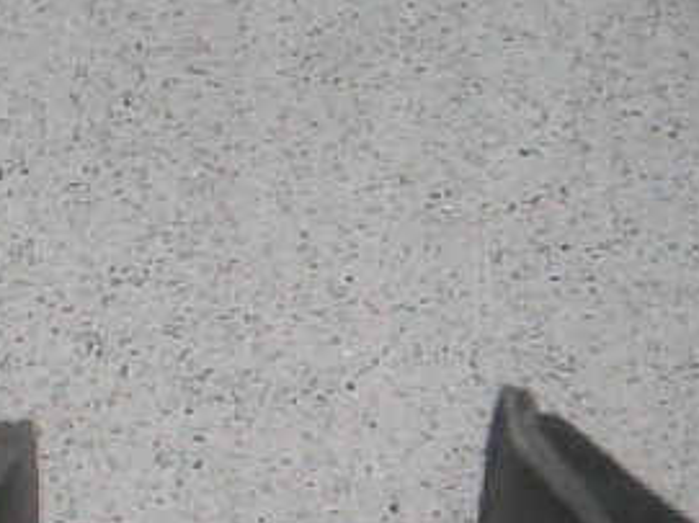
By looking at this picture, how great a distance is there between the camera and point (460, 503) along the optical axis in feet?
1.006

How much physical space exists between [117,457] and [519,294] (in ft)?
0.375

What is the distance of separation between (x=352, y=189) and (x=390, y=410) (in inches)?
2.74

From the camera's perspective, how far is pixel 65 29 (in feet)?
1.256

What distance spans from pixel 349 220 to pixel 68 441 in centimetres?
9.8

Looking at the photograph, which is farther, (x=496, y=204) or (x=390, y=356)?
(x=496, y=204)

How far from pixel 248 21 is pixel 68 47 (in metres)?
0.056

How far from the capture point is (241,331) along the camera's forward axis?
0.327 m

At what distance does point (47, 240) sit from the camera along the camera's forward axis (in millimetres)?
338

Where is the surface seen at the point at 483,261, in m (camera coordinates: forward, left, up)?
(0.346, -0.036, 0.000)

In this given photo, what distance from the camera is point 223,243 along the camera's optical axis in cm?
34.3

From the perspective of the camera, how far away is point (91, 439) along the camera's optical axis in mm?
307

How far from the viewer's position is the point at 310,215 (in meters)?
0.350

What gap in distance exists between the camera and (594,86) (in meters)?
0.386

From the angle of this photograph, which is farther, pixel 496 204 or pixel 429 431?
pixel 496 204

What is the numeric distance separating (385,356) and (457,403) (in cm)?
2.2

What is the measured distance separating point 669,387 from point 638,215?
5.4cm

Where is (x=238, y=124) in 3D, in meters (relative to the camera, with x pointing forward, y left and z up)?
(0.366, 0.032, 0.040)

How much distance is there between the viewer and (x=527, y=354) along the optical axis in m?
0.331

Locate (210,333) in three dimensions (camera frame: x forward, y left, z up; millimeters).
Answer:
(327, 36, -19)
